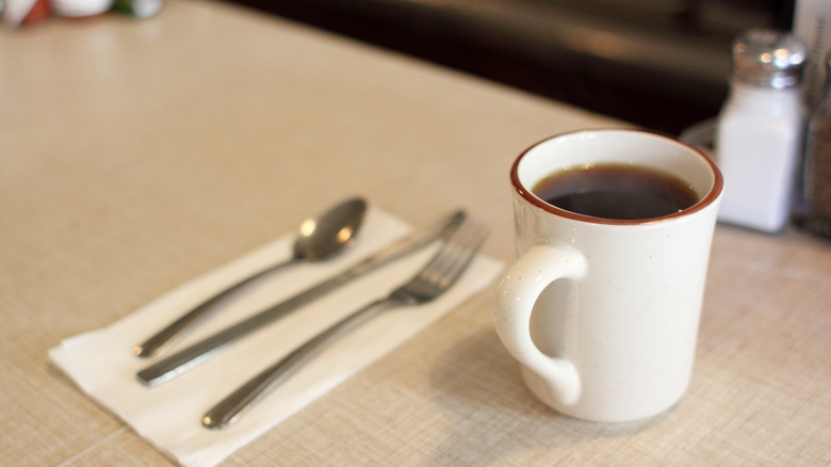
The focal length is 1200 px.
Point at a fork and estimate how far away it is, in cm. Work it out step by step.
Position in the image: (398, 296)
Endpoints: (202, 424), (486, 235)
Size in pixels = √((486 - 202)² + (424 - 235)²) = 341 px
Real size ≈ 14.8 cm
Depth = focal length × real size / size in pixels = 1200 × 14.8 / 341 = 52.1 cm
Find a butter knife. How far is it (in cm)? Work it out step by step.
Position in the image: (293, 304)
Endpoints: (140, 381), (466, 214)
Size in pixels = √((466 - 140)² + (381 - 214)²) = 366 px
Real size ≈ 15.6 cm
Depth = focal length × real size / size in pixels = 1200 × 15.6 / 366 = 51.1 cm
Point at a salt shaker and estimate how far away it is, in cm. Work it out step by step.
Position in the image: (761, 129)
Endpoints: (752, 227), (769, 31)
Size in pixels = √((769 - 752)² + (227 - 31)²) = 197 px
Real size ≈ 9.0 cm
Depth = focal length × real size / size in pixels = 1200 × 9.0 / 197 = 54.8 cm
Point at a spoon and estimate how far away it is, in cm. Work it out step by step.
Position in the image: (304, 250)
Endpoints: (137, 354), (365, 207)
Size in pixels = √((365 - 137)² + (354 - 207)²) = 271 px
Real size ≈ 12.7 cm
Depth = focal length × real size / size in pixels = 1200 × 12.7 / 271 = 56.2 cm
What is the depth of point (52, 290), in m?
0.548
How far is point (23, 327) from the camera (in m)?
0.524
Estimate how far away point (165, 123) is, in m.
0.711
